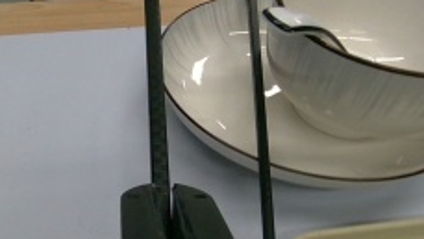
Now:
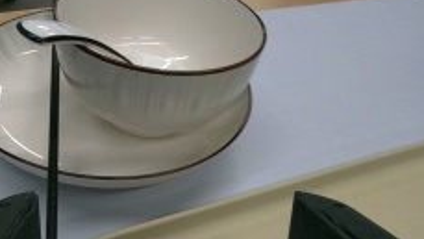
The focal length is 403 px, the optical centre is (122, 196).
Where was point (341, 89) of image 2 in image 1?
out of view
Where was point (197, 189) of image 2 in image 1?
[394, 201]
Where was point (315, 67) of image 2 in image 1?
out of view
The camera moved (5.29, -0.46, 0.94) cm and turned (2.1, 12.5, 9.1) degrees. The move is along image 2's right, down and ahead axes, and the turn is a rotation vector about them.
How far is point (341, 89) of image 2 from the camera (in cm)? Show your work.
Same point in image 1: out of view, so can't triangulate
Depth ≈ 31.7 cm
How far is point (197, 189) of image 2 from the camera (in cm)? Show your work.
Same point in image 1: (394, 201)
Lens distortion: small
Corrected for the turn = (394, 201) rotated by (-2.1, -12.5, -9.1) degrees = (280, 183)
Shift in x = 280 - 197 = 83 px
Pixels from centre = 280 - 122 = 158 px
Depth = (focal length × move right - pixels from centre × move ahead) / shift = (403 × 5.29 - 158 × 0.94) / 83 = (2131.87 - 148.52) / 83 = 1983.35 / 83 = 23.9 cm
